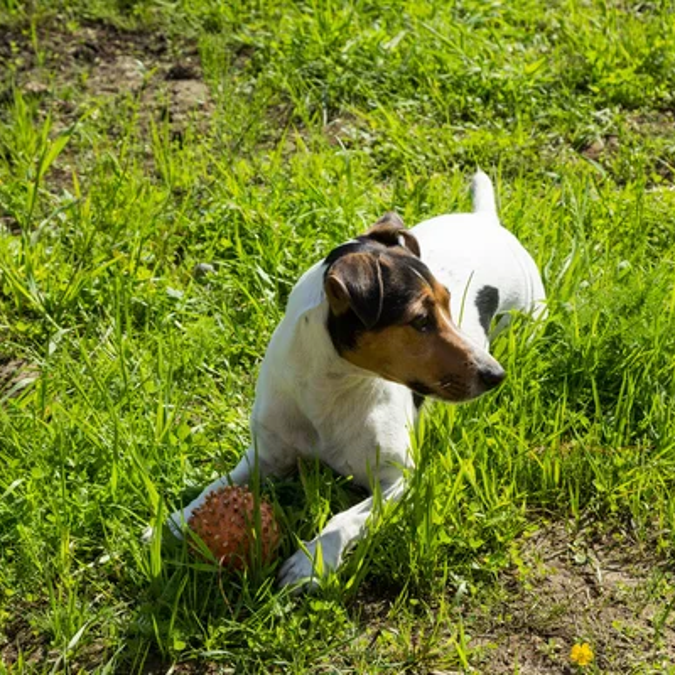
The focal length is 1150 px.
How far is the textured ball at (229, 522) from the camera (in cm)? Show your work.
Edges: (188, 527), (278, 527)
True size ≈ 24.5 cm
Size in pixels = 278 − 188 = 90 px
Distance = focal length × true size ÷ size in pixels = 1150 × 24.5 ÷ 90 = 313.1 cm
